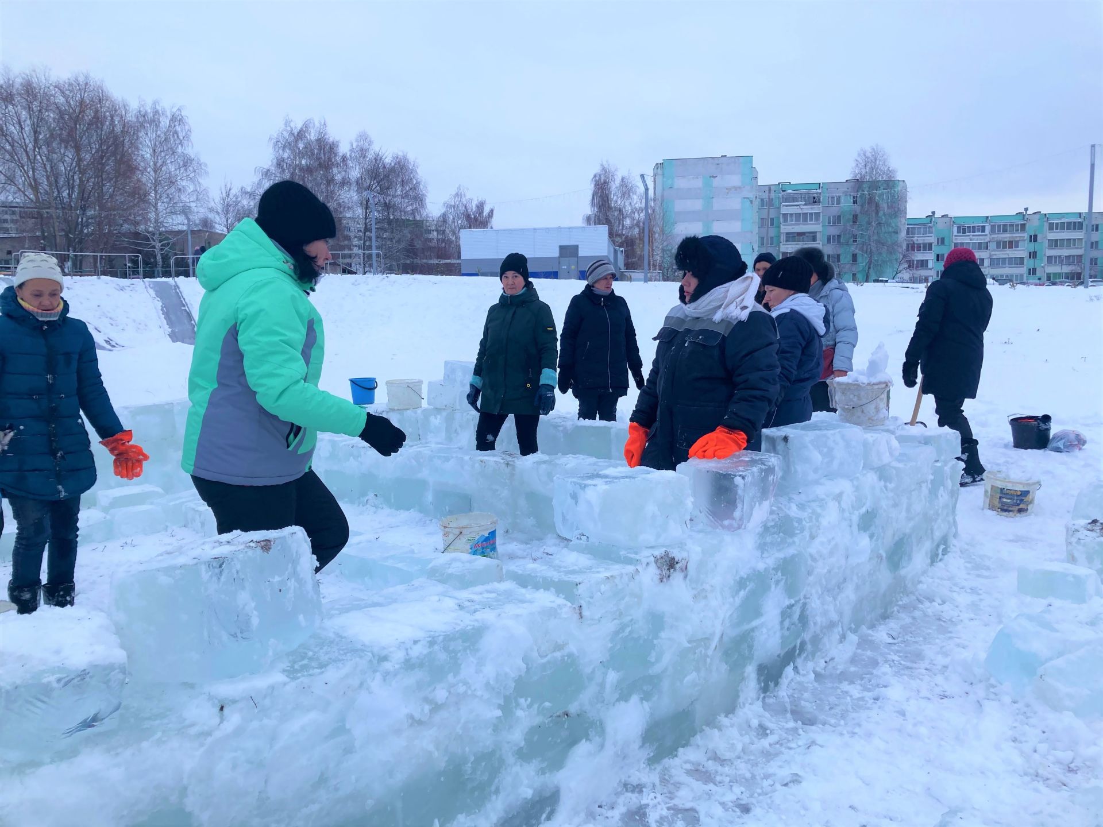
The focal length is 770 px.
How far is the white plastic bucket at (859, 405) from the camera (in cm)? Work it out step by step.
Edge pixels: (829, 392), (890, 392)
True size ~ 33.5 cm
Apparent size = 890 - 829 = 61 px
Distance = focal length * true size / apparent size = 770 * 33.5 / 61 = 422.9 cm
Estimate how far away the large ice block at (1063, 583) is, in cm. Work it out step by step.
Edge pixels: (1017, 576), (1099, 587)
True size ~ 33.7 cm
Apparent size = sqrt((1099 - 1017)**2 + (587 - 576)**2) = 83 px
Distance = focal length * true size / apparent size = 770 * 33.7 / 83 = 312.6 cm
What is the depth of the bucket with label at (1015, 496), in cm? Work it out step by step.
Edge pixels: (984, 486), (1040, 486)
True size ~ 35.7 cm
Apparent size = 1040 - 984 = 56 px
Distance = focal length * true size / apparent size = 770 * 35.7 / 56 = 490.9 cm
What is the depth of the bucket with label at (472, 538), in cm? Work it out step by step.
Edge pixels: (442, 535), (496, 535)
True size ~ 26.3 cm
Apparent size = 496 - 442 = 54 px
Distance = focal length * true size / apparent size = 770 * 26.3 / 54 = 375.0 cm
